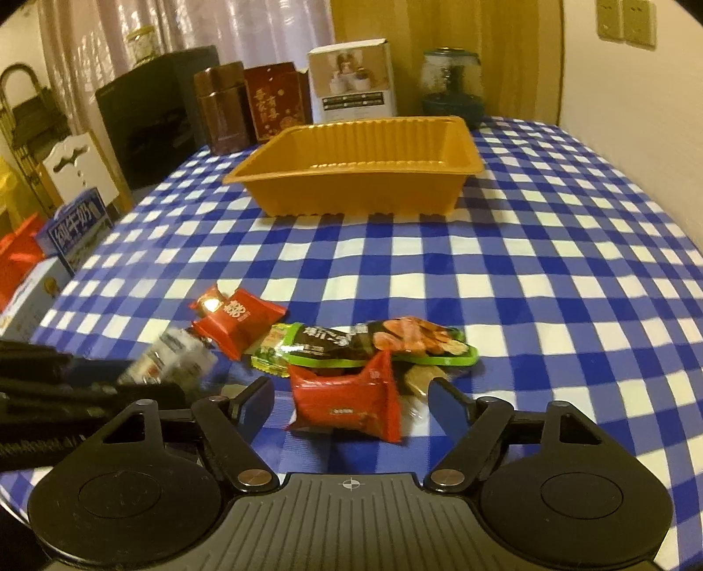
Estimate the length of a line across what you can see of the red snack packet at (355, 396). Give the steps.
True size ≈ 5.6 cm
Edge pixels: (293, 396), (398, 396)
Size in pixels = 398 - 293 = 105 px
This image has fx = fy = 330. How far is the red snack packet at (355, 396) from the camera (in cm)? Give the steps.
Distance from the camera = focal length * true size / size in pixels = 330 * 5.6 / 105 = 17.6 cm
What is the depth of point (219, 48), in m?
1.146
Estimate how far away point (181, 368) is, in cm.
16.5
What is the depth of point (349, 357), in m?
0.186
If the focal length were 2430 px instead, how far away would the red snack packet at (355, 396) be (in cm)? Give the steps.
Distance from the camera = focal length * true size / size in pixels = 2430 * 5.6 / 105 = 129.6 cm
